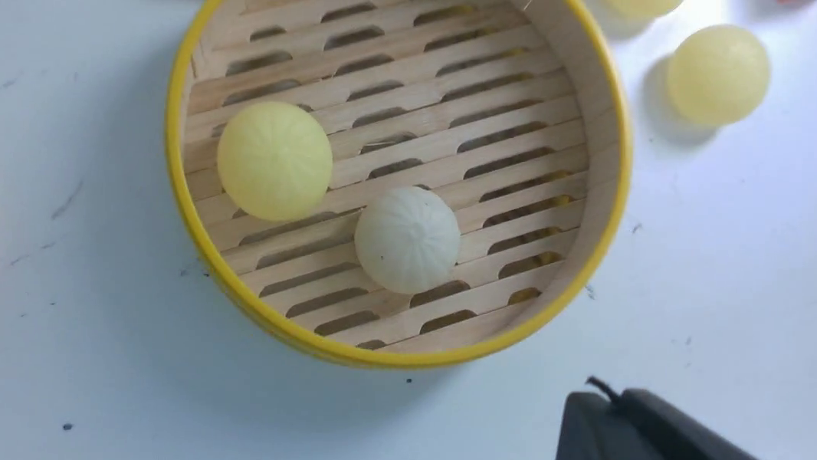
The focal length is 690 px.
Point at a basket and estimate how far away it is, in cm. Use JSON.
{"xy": [453, 80], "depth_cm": 37.1}
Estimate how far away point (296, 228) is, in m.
0.352
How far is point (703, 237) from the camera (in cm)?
41.4
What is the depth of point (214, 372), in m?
0.362
